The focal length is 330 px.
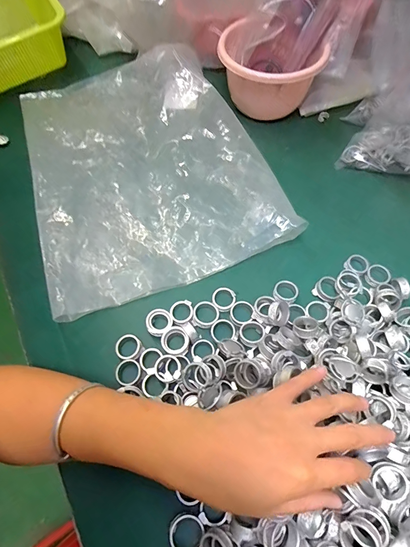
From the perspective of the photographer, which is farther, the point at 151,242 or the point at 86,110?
the point at 86,110

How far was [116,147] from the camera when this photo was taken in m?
0.46

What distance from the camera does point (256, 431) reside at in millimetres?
226

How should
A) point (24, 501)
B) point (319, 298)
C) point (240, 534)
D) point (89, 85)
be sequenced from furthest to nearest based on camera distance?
point (24, 501) > point (89, 85) > point (319, 298) > point (240, 534)

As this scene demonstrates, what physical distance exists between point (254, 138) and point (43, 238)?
1.014ft

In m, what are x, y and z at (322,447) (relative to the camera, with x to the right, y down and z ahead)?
(0.080, 0.118, 0.224)

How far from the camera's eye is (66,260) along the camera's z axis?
14.83 inches

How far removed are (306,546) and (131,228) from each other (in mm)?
346

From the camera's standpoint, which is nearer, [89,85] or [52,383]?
[52,383]

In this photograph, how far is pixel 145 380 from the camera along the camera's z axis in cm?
31.9

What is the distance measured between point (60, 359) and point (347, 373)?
27.7cm

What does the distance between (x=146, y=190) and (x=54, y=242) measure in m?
0.13

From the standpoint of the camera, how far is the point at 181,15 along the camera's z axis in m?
0.49

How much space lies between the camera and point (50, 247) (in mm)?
381

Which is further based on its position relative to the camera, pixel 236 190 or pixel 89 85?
pixel 89 85

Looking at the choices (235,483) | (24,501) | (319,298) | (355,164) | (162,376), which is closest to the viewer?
(235,483)

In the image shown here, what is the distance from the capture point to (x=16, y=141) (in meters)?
0.50

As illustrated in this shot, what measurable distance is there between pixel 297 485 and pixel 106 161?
42.6 cm

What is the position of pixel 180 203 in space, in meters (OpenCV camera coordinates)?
(-0.031, -0.089, 0.415)

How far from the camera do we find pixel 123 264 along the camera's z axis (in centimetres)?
38.2

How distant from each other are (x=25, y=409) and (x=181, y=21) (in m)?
0.55

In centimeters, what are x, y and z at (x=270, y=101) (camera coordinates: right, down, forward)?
(9.0, -23.5, 45.1)

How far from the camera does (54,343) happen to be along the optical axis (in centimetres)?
34.0
